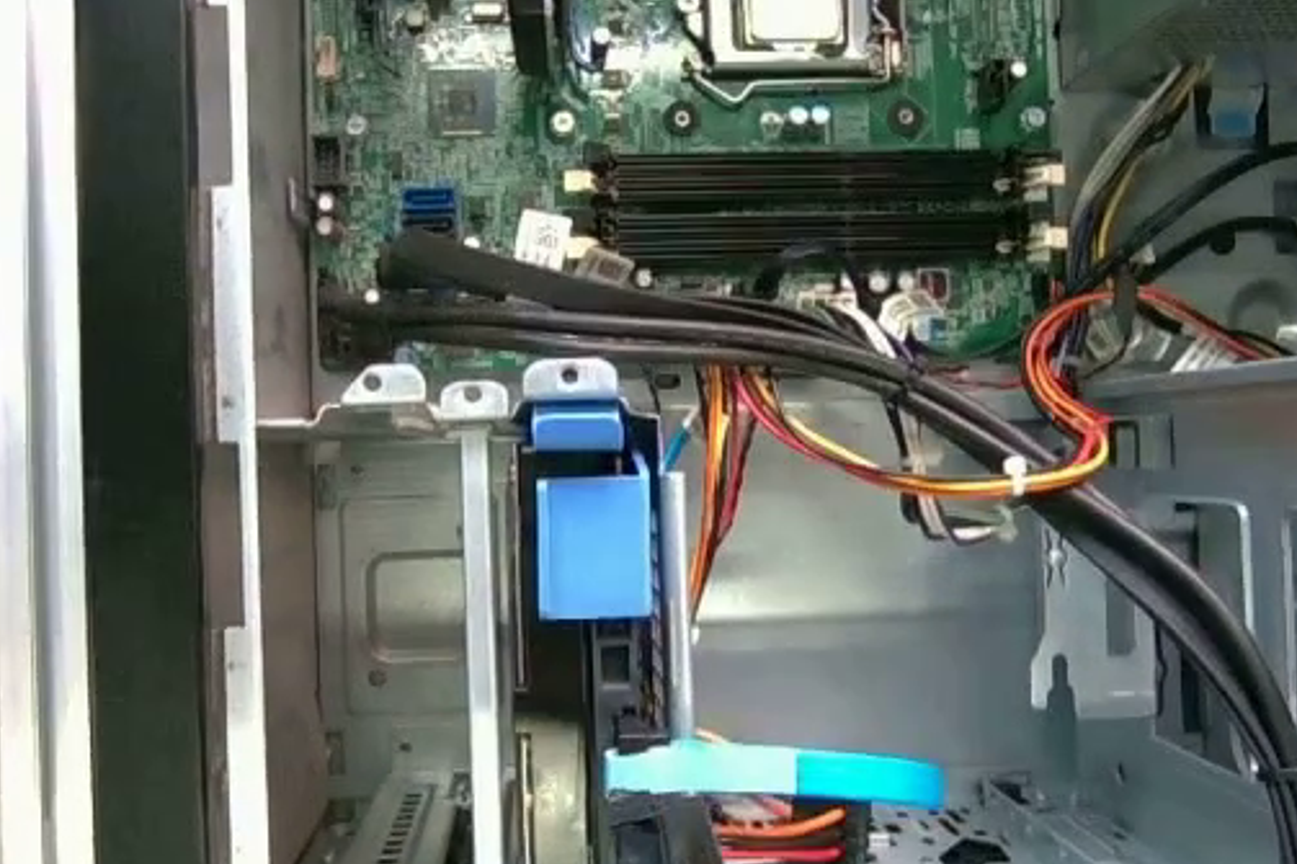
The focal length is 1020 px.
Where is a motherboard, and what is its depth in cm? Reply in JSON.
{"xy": [658, 47], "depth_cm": 33.5}
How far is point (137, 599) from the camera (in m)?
0.168
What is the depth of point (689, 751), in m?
0.183
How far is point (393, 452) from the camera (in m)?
0.341
